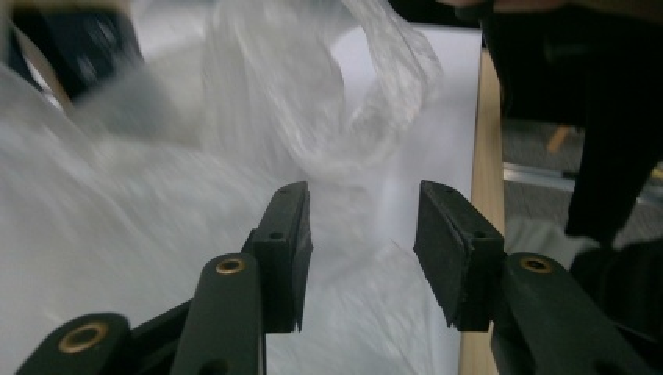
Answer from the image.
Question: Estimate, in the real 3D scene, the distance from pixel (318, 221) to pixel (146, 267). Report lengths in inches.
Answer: About 3.9 inches.

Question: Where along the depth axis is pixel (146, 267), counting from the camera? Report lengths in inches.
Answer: About 7.3 inches.

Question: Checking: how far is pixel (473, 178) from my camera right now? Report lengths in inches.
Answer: About 9.7 inches.

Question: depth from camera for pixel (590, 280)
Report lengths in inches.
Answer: About 10.6 inches.

